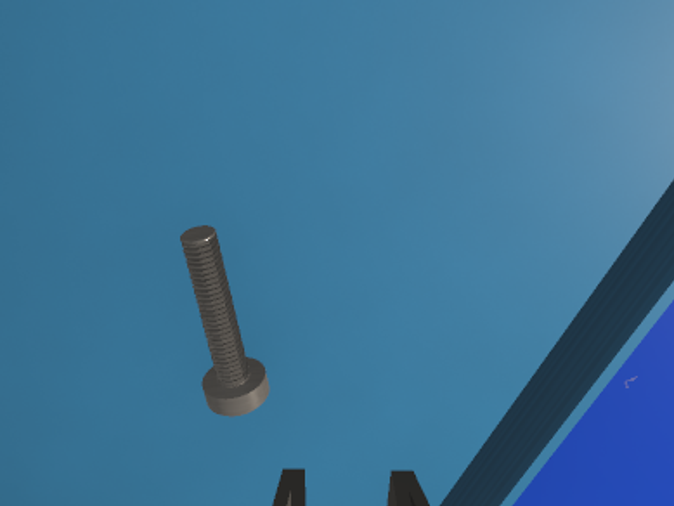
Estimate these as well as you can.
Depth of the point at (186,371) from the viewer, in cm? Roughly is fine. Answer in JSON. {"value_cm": 20}
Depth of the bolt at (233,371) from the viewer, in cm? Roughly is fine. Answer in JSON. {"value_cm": 18}
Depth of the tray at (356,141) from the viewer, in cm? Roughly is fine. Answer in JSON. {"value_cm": 17}
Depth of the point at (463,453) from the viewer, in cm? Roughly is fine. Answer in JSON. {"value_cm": 22}
